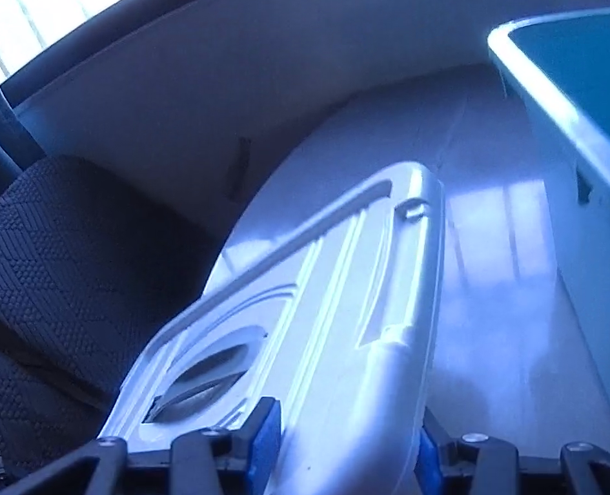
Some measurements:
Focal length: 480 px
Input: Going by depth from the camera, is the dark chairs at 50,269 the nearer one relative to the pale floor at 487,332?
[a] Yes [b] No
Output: [b] No
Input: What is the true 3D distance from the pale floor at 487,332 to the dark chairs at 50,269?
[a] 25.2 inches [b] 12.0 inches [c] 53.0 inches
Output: [a] 25.2 inches
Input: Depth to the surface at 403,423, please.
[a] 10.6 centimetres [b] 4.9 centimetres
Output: [a] 10.6 centimetres
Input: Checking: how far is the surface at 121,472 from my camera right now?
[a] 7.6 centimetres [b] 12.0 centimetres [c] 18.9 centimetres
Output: [a] 7.6 centimetres
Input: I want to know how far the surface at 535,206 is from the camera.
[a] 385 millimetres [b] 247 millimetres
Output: [a] 385 millimetres
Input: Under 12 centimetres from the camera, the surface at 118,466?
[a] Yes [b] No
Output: [a] Yes
